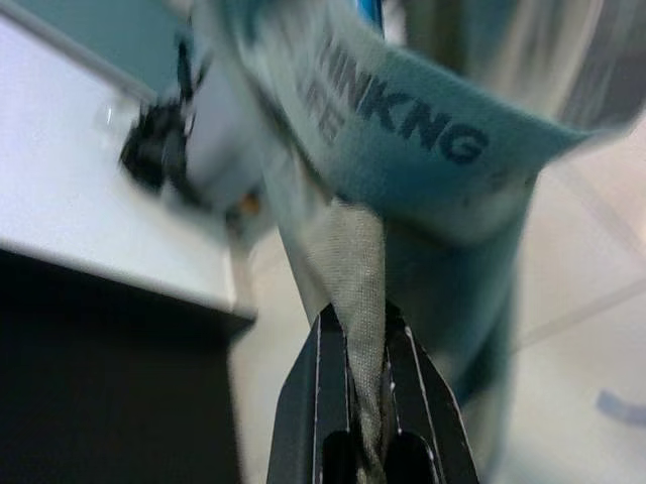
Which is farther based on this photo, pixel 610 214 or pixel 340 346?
pixel 610 214

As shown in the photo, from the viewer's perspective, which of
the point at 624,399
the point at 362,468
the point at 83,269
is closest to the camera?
the point at 362,468

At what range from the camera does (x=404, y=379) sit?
0.247ft

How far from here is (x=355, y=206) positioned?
8.8 centimetres

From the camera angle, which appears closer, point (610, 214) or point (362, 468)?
point (362, 468)

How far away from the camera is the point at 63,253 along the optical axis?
35.40 inches

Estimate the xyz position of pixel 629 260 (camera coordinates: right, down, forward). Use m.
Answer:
(0.546, 0.036, 0.736)

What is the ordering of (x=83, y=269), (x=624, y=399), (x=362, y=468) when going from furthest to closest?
(x=83, y=269) > (x=624, y=399) > (x=362, y=468)

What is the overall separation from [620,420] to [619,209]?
0.378 m

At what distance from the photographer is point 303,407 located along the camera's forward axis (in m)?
0.071

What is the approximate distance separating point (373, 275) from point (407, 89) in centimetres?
3.6

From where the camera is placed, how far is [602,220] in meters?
0.781

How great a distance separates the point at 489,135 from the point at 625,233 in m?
0.859

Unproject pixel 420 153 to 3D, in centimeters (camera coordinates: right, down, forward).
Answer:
(1.7, -1.6, 7.6)

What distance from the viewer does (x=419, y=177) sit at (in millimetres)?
81

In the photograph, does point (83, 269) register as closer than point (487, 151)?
No

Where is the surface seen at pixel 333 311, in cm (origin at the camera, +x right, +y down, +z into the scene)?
(0.1, 1.5, 8.9)

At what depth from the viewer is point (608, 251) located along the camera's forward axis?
0.759 metres

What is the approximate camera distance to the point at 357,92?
74 millimetres

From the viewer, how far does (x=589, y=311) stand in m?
0.742

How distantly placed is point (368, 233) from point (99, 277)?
38.93 inches

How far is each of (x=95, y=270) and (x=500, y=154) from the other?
1017 mm
